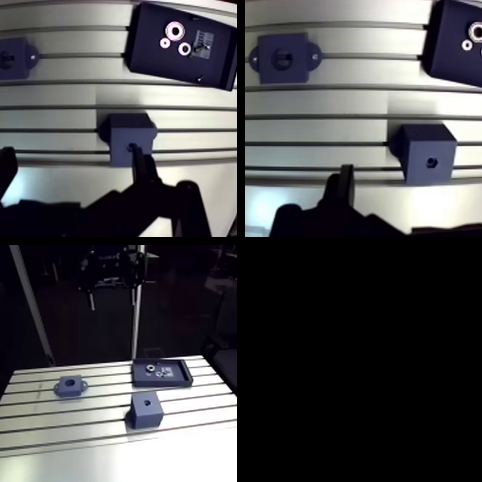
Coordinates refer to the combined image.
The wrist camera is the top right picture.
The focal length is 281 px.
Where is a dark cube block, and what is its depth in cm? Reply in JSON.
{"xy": [425, 153], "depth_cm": 41.7}
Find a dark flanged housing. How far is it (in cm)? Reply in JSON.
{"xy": [281, 58], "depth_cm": 40.0}
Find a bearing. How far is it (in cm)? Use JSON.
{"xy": [478, 31], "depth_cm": 40.7}
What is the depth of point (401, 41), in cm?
41.6
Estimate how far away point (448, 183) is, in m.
0.518
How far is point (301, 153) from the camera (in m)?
0.482
